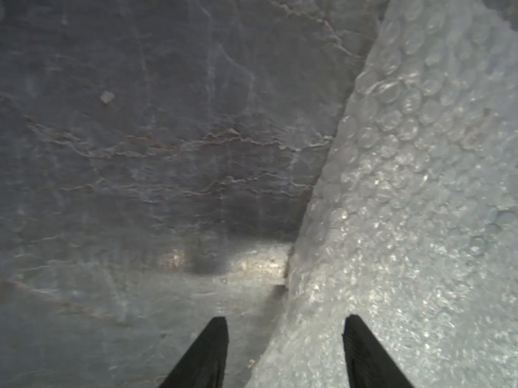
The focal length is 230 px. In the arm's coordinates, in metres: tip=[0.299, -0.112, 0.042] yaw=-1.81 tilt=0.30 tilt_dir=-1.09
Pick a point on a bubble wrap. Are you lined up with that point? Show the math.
Bubble wrap: at (449, 242)
Going straight down, the gripper lands at: (268, 285)
Error right in the image ≈ 0.110 m
Error up in the image ≈ 0.013 m
Image right, in the arm's axes = (cos(yaw), sin(yaw)) = (cos(-1.81), sin(-1.81)) = (-0.237, -0.972)
Image up, in the arm's axes = (-sin(yaw), cos(yaw)) = (0.972, -0.237)
Move = error right × image right + error up × image up = 0.110 × (-0.237, -0.972) + 0.013 × (0.972, -0.237) = (-0.013, -0.110) m
Target = tip + move = (0.299, -0.112) + (-0.013, -0.110) = (0.286, -0.222) m
Distance to move = √((-0.013)² + (-0.110)²) = 0.111 m
Lined up (within 0.02 m)? 0.111 ≥ 0.02, so no
